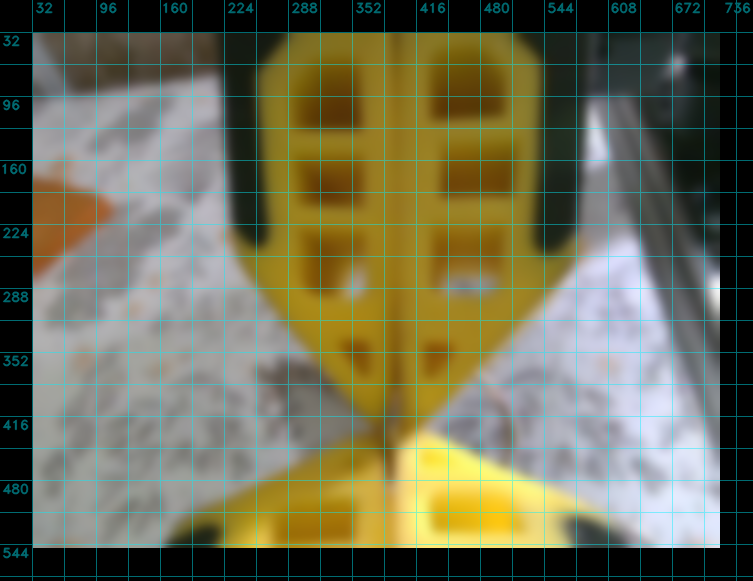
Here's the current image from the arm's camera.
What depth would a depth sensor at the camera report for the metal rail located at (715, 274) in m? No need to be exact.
about 0.32 m
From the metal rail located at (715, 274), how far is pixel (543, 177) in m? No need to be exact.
about 0.31 m
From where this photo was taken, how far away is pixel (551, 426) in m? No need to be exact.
about 0.28 m
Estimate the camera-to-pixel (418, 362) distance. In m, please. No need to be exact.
about 0.08 m
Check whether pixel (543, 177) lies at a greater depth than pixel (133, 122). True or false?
false
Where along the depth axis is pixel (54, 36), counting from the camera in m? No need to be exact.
about 0.72 m
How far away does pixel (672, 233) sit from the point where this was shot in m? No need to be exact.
about 0.35 m
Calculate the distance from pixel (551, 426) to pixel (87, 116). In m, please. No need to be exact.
about 0.65 m
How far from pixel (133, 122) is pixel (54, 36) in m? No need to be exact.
about 0.24 m
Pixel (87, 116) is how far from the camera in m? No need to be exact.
about 0.66 m
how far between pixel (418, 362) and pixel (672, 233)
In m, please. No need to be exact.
about 0.33 m
